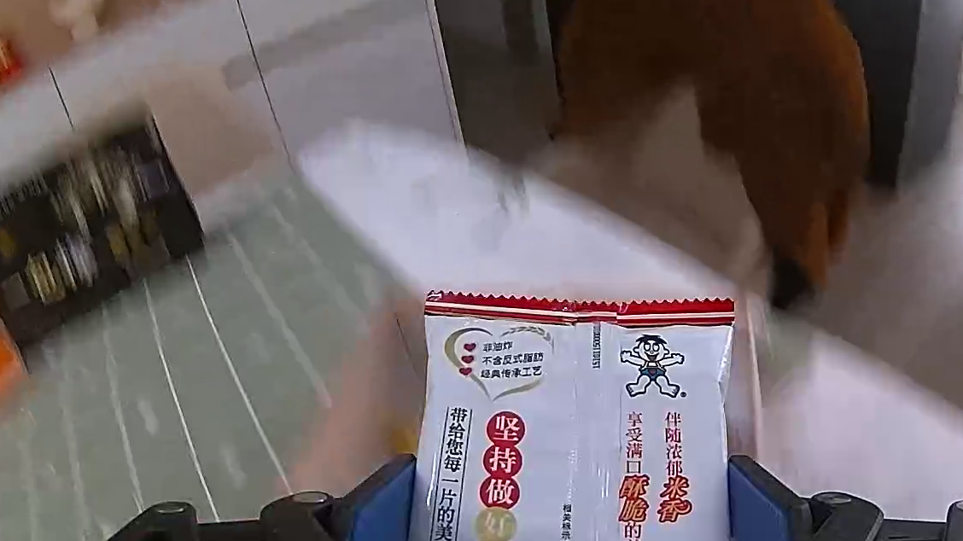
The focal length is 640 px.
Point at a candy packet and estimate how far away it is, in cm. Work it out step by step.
Position in the image: (572, 441)
Edge pixels: (417, 469), (724, 476)
Size in the image = √((724 − 417)² + (476 − 469)²) = 307 px
Actual size ≈ 6.0 cm
Depth = focal length × actual size ÷ size in the image = 640 × 6.0 ÷ 307 = 12.5 cm
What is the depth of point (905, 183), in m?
1.904
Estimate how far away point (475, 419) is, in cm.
12.5
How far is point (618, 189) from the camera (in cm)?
100.0
